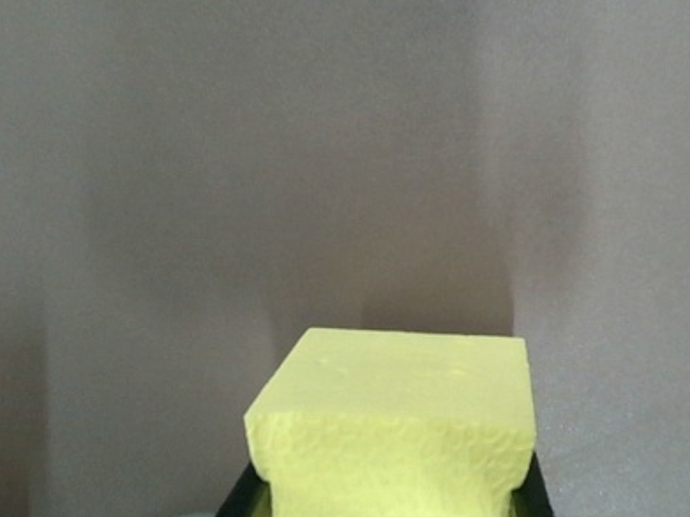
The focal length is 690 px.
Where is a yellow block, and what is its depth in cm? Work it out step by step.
Location: (390, 438)
Edges: (272, 497), (509, 497)
Apparent size = 509 - 272 = 237 px
True size ≈ 4.7 cm
Distance = focal length × true size / apparent size = 690 × 4.7 / 237 = 13.7 cm
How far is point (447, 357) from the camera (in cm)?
17.1
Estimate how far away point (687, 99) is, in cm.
19.2
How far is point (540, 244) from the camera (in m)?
0.200
